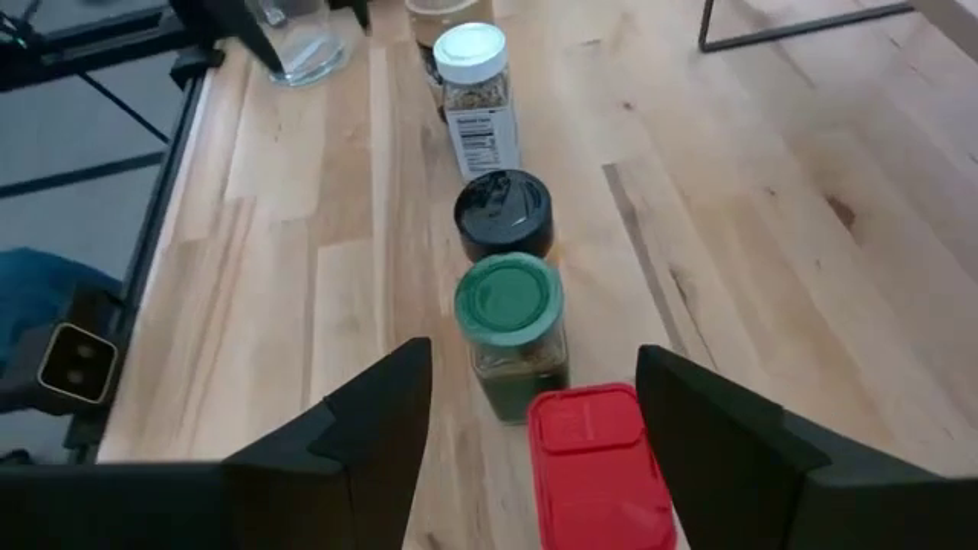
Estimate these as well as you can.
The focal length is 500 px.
Does the lid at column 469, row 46 miss out on being the less distant of it and the green-lidded jar at column 511, row 291 from the lens?
(A) no
(B) yes
B
Sweeping upward from the bottom border of the picture, would the lid be reached after the black-lidded jar at column 505, row 208?
(A) no
(B) yes
B
